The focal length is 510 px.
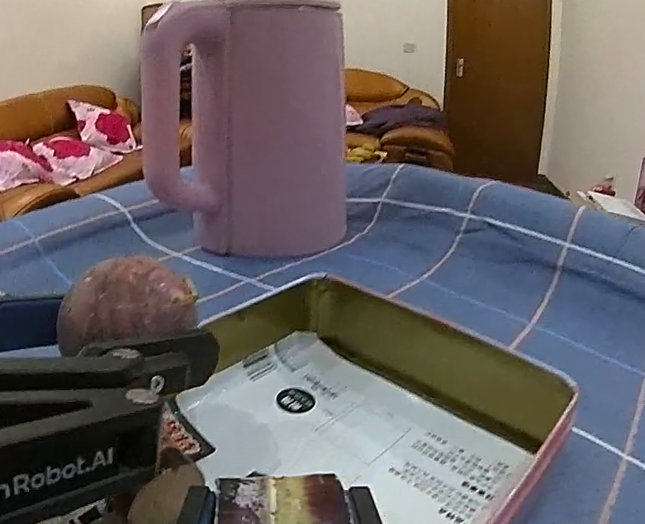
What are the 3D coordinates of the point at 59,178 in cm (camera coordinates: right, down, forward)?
(-122.6, -45.1, 217.2)

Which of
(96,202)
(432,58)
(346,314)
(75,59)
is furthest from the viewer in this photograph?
(432,58)

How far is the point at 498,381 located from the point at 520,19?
445.4 cm

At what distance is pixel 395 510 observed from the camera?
0.18 metres

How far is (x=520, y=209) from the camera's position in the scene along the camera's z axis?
0.41 metres

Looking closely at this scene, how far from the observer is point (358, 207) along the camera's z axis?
0.49 meters

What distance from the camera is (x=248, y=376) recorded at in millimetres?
251

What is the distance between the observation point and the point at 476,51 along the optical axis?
3.93 metres

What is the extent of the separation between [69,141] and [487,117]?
3255 mm

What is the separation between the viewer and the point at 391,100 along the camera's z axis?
3842 millimetres

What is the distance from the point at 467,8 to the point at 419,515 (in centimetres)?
444.3

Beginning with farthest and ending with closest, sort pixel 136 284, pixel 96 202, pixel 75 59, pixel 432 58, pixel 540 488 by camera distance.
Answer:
pixel 432 58
pixel 75 59
pixel 96 202
pixel 540 488
pixel 136 284

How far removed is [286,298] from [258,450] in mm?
81

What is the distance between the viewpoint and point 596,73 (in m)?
2.93

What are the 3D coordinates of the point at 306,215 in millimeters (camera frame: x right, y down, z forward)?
(-12, -39, 419)

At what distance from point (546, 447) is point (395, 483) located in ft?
0.23

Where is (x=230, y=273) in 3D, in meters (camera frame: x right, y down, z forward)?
(-0.069, 0.008, 0.377)

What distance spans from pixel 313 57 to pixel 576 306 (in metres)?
0.27

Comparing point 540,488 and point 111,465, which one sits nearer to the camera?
point 111,465

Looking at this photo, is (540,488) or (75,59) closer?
(540,488)

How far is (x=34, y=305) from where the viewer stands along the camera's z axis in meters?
0.15

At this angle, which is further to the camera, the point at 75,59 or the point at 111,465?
the point at 75,59

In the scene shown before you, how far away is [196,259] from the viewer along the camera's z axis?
0.41 meters
